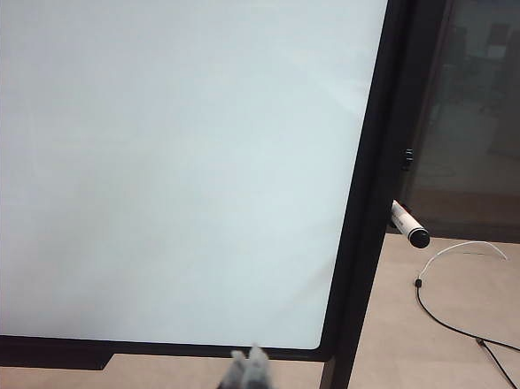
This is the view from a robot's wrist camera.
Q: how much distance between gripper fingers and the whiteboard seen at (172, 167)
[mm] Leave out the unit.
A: 272
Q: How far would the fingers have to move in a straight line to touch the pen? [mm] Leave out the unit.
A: 256
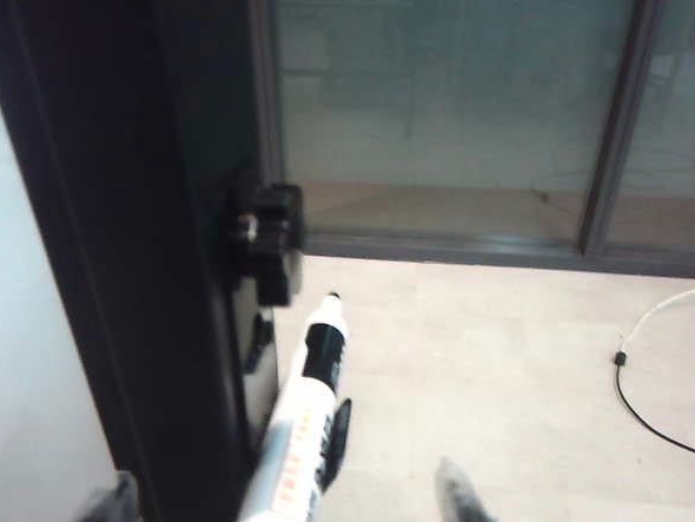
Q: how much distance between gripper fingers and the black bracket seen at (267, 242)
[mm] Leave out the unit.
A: 44
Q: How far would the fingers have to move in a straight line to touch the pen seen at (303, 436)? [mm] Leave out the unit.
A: 20
